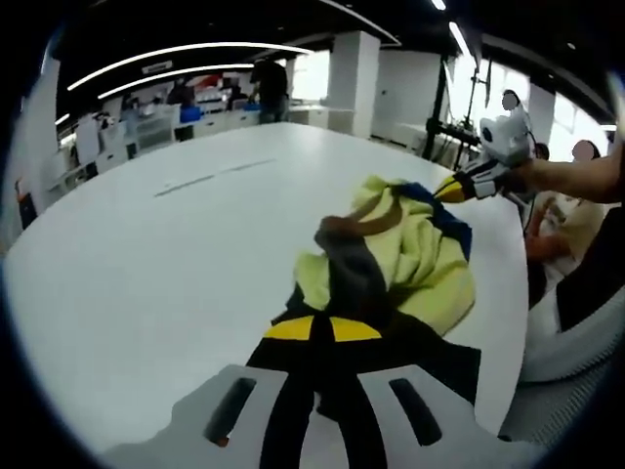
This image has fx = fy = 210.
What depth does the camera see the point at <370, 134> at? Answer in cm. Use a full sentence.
In camera coordinates, the point at <370, 134> has a depth of 462.2 cm.
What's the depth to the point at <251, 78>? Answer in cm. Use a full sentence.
The distance between the lens and the point at <251, 78> is 188.4 cm.
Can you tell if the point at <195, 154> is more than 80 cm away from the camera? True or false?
false
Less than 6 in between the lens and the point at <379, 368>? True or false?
true
